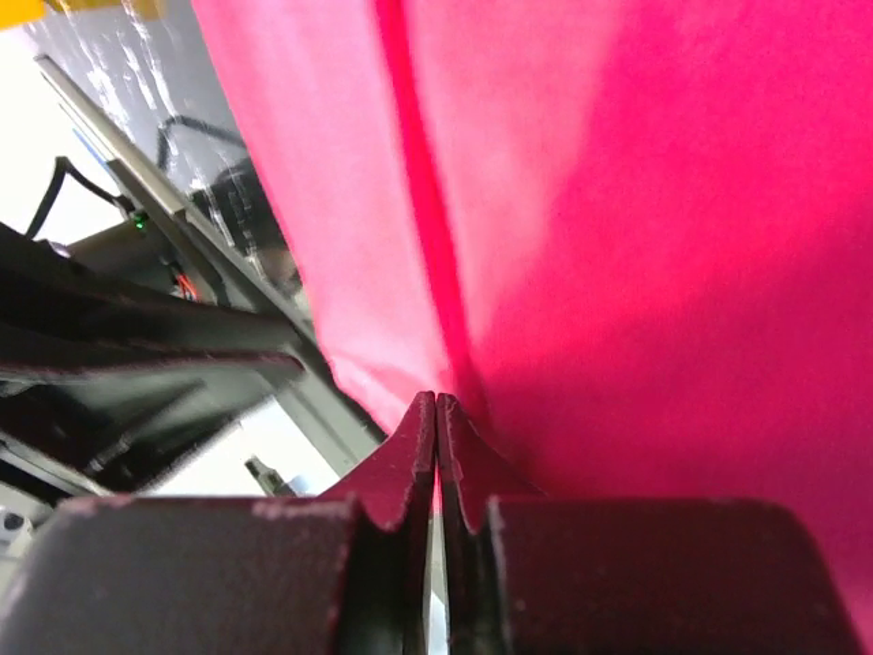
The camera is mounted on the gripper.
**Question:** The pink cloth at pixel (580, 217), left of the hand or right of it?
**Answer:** right

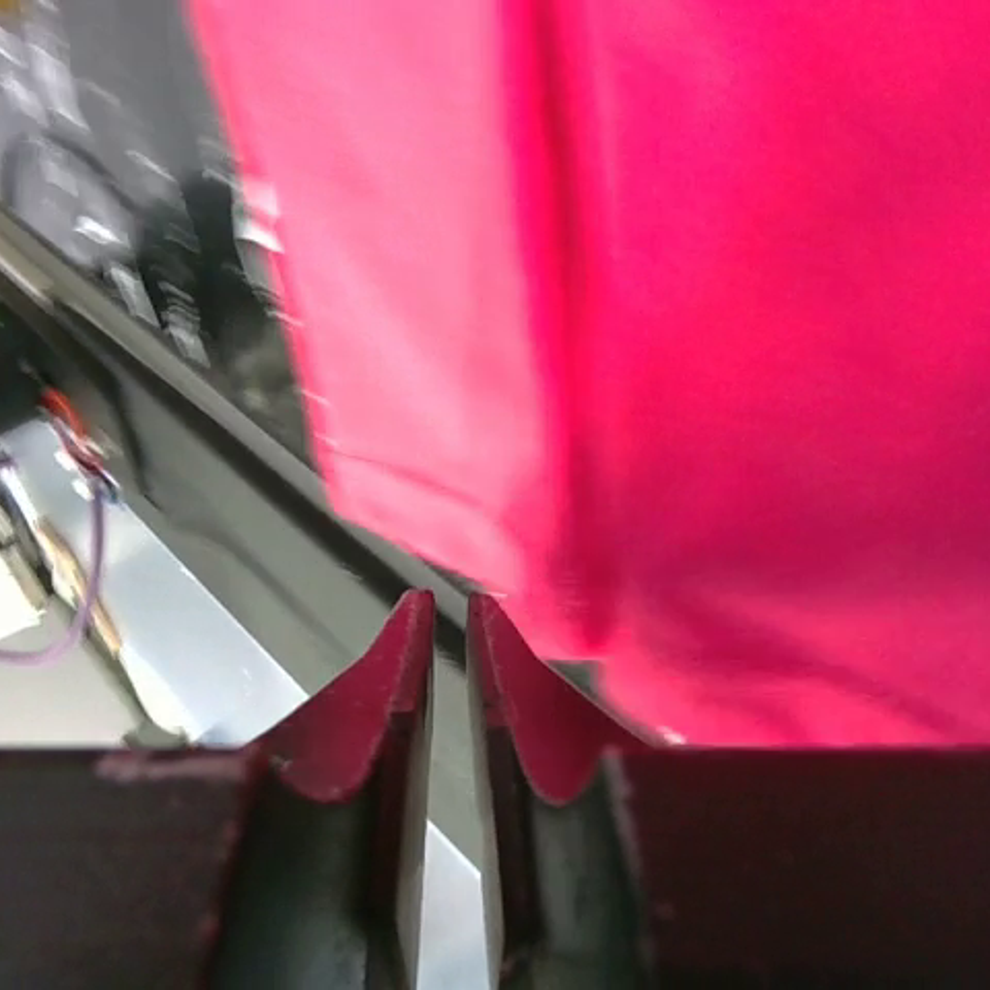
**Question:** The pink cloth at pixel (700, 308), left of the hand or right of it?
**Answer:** right

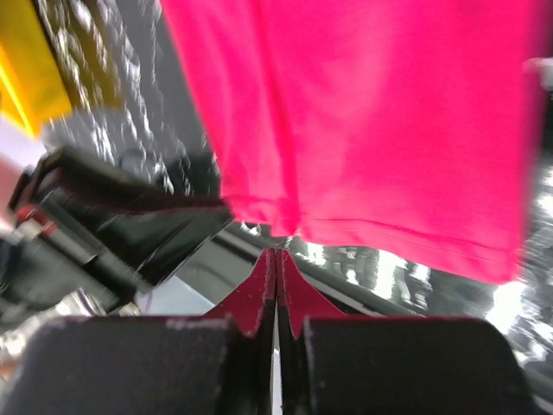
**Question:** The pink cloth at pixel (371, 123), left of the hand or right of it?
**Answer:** right

